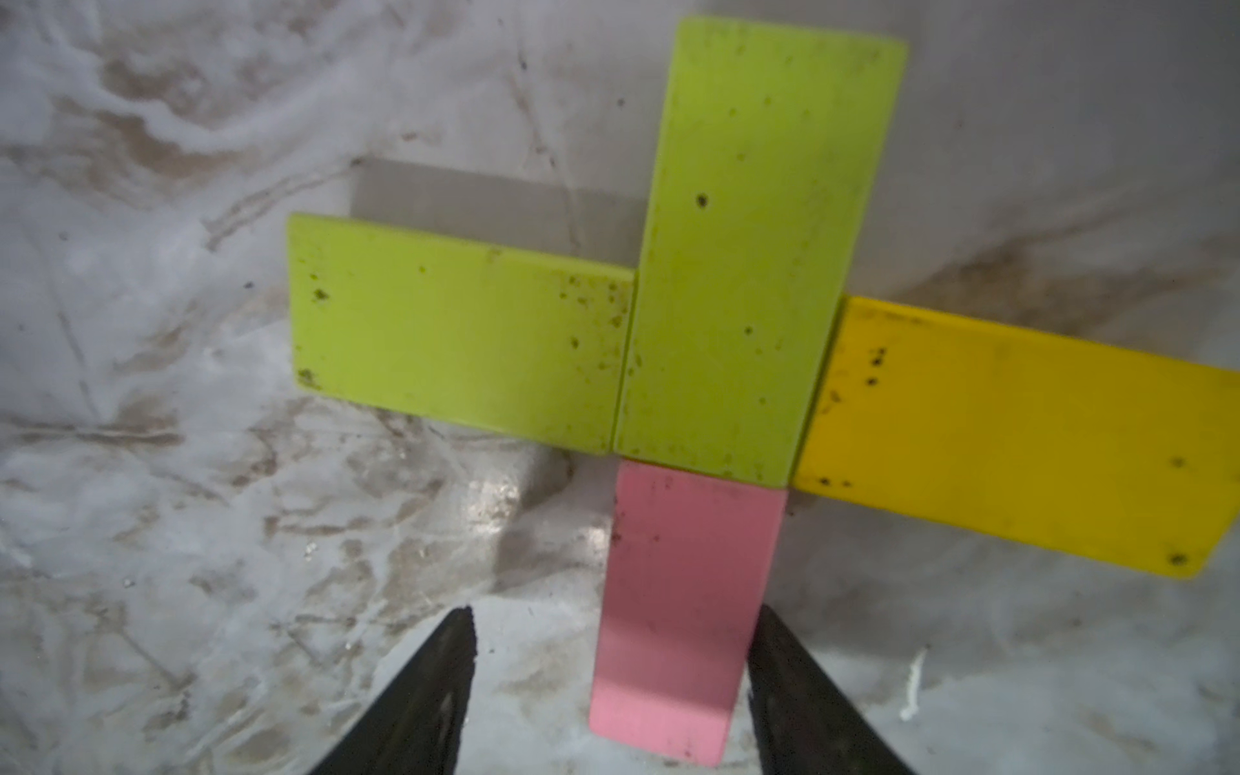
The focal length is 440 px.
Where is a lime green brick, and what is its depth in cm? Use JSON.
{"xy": [449, 329], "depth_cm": 7.2}
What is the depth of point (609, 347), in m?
0.069
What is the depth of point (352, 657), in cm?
11.8
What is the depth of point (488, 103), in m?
0.076
